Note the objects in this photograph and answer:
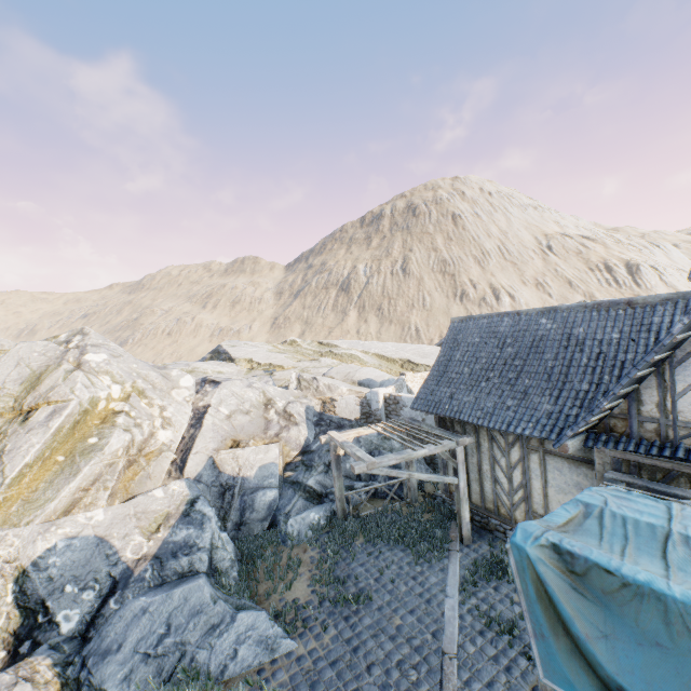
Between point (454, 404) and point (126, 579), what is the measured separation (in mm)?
9790

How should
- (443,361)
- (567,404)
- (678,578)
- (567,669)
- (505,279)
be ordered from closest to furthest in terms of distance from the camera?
(678,578) → (567,669) → (567,404) → (443,361) → (505,279)

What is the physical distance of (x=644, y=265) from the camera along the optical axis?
202 ft

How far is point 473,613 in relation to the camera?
7473 millimetres

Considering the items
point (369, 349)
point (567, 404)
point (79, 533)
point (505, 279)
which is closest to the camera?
point (567, 404)

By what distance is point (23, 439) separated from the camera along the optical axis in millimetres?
10211

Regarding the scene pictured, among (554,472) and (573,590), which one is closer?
(573,590)

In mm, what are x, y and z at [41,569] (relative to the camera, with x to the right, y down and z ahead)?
(-7141, 5263, 8117)

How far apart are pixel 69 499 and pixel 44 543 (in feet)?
4.38

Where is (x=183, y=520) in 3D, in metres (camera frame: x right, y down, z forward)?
(-4.56, 4.92, 9.70)

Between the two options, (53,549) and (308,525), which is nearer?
(53,549)

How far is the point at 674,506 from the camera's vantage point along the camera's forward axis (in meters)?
5.30

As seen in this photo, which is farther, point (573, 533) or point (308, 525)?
point (308, 525)

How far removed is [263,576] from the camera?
934 centimetres

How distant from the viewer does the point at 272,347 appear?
28.3 meters

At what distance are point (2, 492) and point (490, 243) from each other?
8189cm

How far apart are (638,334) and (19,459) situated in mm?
16416

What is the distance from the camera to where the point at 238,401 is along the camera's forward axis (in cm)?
1562

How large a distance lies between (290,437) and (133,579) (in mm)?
7551

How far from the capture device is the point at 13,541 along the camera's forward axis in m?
8.44

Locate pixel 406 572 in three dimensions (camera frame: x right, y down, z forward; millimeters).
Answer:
(1575, 5869, 8922)

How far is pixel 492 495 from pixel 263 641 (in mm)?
6982

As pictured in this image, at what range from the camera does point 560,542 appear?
476 centimetres
